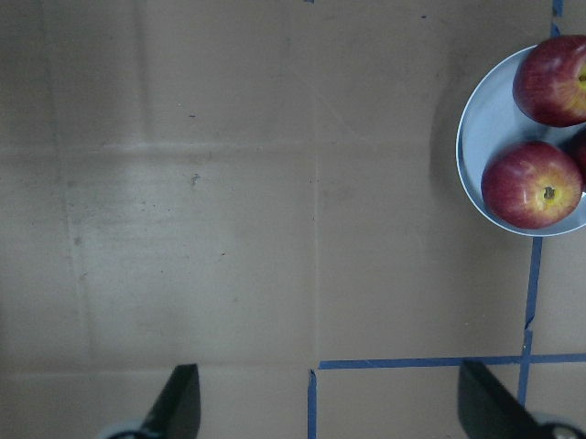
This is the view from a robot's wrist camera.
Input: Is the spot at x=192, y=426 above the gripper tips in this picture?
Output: No.
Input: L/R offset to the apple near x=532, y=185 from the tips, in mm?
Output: Just about 190 mm to the right.
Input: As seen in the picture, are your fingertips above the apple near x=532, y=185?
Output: No.
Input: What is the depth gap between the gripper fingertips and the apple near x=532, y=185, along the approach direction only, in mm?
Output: 214 mm or so.
